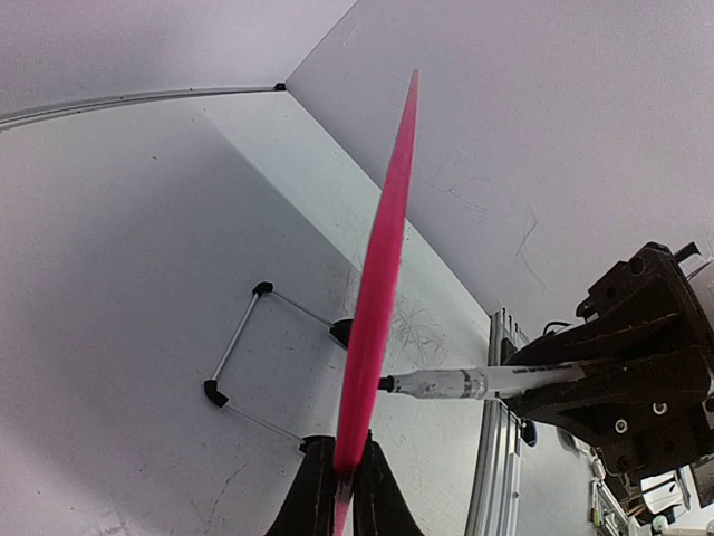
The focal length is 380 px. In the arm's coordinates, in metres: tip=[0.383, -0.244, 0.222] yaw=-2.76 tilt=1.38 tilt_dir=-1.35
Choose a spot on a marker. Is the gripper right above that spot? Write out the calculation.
Marker: at (469, 383)
Spot straight below the gripper: (151, 516)
Gap right in the image ≈ 0.016 m
Gap up in the image ≈ 0.014 m
Image right, in the arm's axes = (cos(yaw), sin(yaw)) = (cos(-2.76), sin(-2.76)) = (-0.928, -0.372)
Image up, in the arm's axes = (-sin(yaw), cos(yaw)) = (0.372, -0.928)
Move = gap right × image right + gap up × image up = 0.016 × (-0.928, -0.372) + 0.014 × (0.372, -0.928) = (-0.010, -0.019) m
Goal = tip + move = (0.383, -0.244) + (-0.010, -0.019) = (0.373, -0.263) m
Length of the move = √((-0.010)² + (-0.019)²) = 0.021 m
Lined up (within 0.02 m)? 0.021 ≥ 0.02, so no
